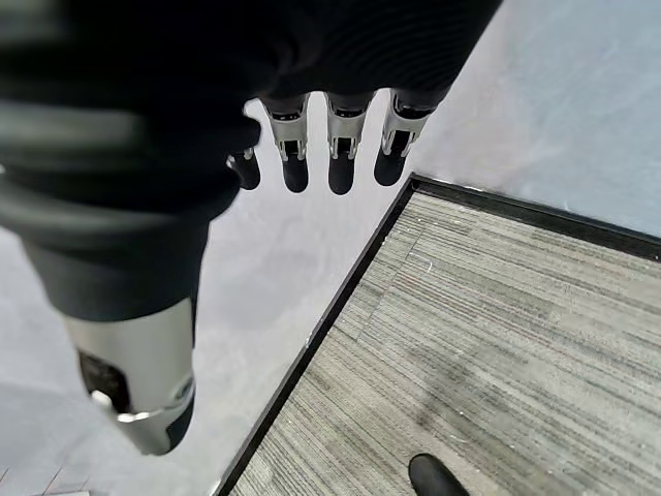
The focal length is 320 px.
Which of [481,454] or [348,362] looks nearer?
[481,454]

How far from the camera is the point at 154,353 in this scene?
0.233 feet

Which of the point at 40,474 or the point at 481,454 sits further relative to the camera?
the point at 481,454

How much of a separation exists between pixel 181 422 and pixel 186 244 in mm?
55

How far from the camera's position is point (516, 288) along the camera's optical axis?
0.585 metres

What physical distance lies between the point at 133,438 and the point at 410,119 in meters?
0.135

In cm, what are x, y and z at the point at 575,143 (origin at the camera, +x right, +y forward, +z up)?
(33.3, 41.5, 15.2)

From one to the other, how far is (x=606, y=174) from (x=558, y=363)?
0.292 metres

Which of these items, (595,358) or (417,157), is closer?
(595,358)

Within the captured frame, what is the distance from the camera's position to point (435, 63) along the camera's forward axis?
0.080m

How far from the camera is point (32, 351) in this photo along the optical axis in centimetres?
32.9

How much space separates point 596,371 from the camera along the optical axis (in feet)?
1.621

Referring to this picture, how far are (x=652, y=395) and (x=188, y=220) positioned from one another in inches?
26.37

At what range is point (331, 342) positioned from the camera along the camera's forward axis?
717mm

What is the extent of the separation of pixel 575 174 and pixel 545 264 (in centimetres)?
17.9

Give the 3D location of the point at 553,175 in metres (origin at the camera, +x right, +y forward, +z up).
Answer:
(0.354, 0.483, 0.129)

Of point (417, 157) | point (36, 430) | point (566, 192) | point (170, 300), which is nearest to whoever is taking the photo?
point (170, 300)

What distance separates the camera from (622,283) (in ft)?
1.686

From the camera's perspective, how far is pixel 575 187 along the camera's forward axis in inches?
18.87

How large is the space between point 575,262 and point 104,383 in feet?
2.266

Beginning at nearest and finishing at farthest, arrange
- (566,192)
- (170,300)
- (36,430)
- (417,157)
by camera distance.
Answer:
(170,300), (36,430), (566,192), (417,157)

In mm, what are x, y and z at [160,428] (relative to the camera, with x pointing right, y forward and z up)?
(-39, 83, -42)

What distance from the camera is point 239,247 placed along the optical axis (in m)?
0.456
